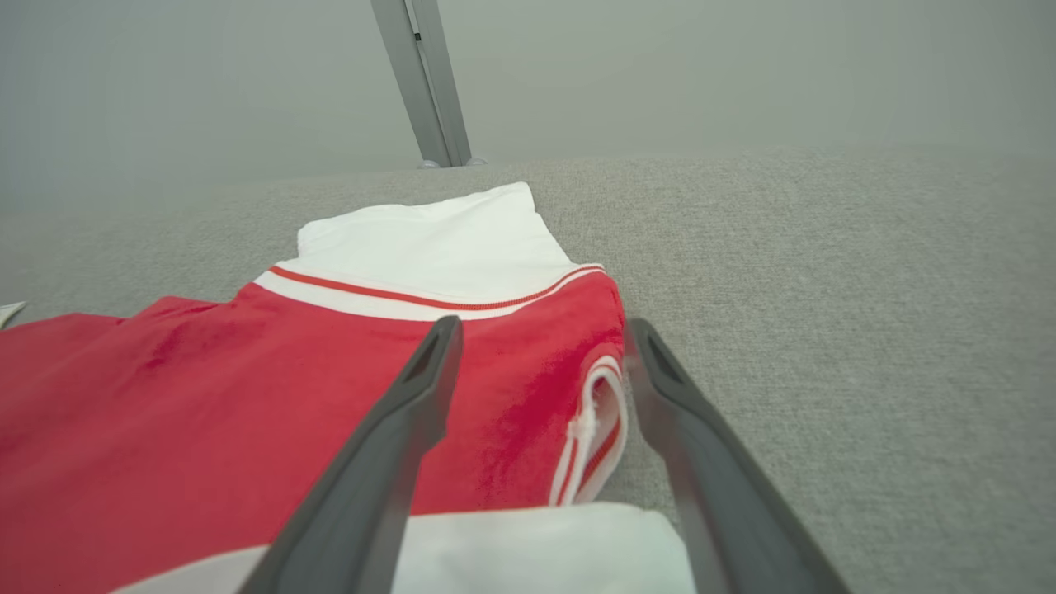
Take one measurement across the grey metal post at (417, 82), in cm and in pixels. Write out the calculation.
Actual size ~ 7.5 cm
Edges: (398, 87), (452, 74)
Apparent size = sqrt((452 - 398)**2 + (87 - 74)**2) = 56 px
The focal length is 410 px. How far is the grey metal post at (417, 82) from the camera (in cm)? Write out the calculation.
Distance from the camera = focal length * actual size / apparent size = 410 * 7.5 / 56 = 54.9 cm
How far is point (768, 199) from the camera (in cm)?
22.0
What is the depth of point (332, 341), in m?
0.168
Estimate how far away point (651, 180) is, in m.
0.254
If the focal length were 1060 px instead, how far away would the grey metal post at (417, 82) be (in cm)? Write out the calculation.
Distance from the camera = focal length * actual size / apparent size = 1060 * 7.5 / 56 = 142.0 cm
